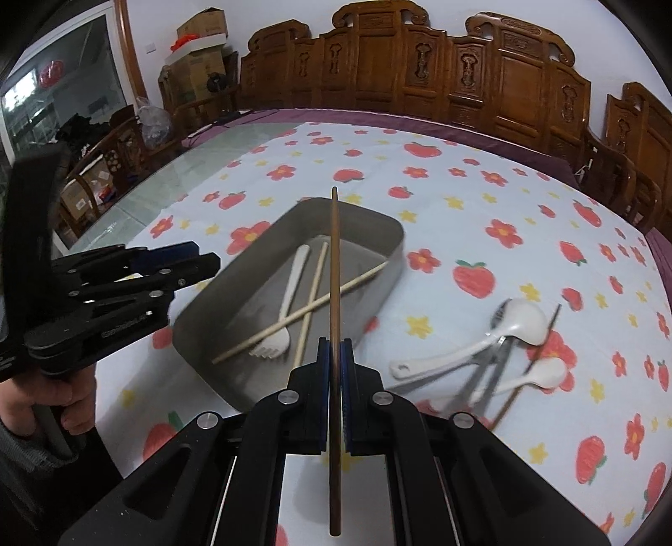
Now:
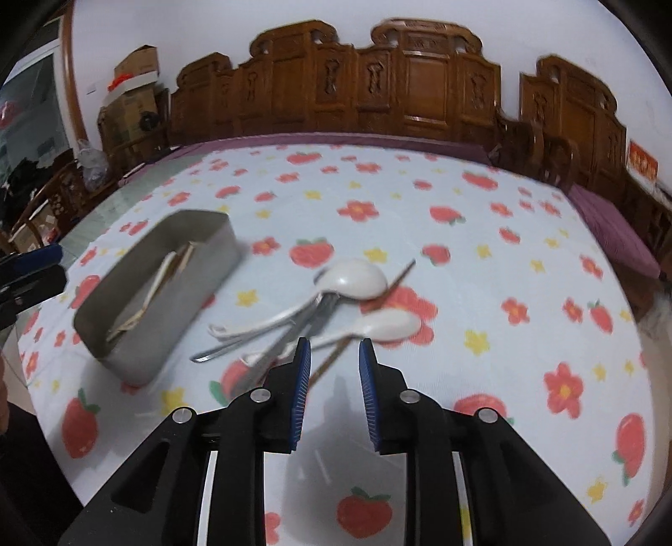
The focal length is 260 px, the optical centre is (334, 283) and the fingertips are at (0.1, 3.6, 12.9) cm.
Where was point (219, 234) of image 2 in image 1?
[399, 248]
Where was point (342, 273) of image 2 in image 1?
[519, 316]
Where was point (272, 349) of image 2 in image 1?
[462, 393]
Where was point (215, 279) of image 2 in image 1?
[382, 298]
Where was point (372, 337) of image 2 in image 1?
[539, 385]
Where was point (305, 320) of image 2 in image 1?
[488, 361]
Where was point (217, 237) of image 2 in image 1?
[397, 250]
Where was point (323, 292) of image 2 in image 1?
[505, 335]
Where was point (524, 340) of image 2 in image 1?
[621, 392]
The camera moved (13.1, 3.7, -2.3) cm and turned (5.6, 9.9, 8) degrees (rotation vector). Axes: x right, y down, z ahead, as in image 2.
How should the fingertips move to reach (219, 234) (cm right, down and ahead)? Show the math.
Same point in image 1: (399, 248)
Lens distortion: too large to triangulate
Depth: about 24.3 cm
Right of the camera: about -11.7 cm
Down from the camera: about -4.9 cm
From the fingertips = (right, down, depth) - fingertips = (-11.7, -4.9, 24.3) - (0.1, 3.6, 12.9) = (-11.8, -8.5, 11.4) cm
Would the fingertips close on that exact spot? no
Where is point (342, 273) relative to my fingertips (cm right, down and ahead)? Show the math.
Same point in image 1: (519, 316)
Lens distortion: too large to triangulate
Depth: about 23.3 cm
Right of the camera = (x - centre x) * depth / focal length = (342 - 334) * 23.3 / 260 = 0.7 cm
Down from the camera = (y - centre y) * depth / focal length = (273 - 283) * 23.3 / 260 = -0.9 cm
From the fingertips = (right, down, depth) - fingertips = (0.7, -0.9, 23.3) - (0.1, 3.6, 12.9) = (0.6, -4.5, 10.4) cm
Would the fingertips close on that exact spot? no
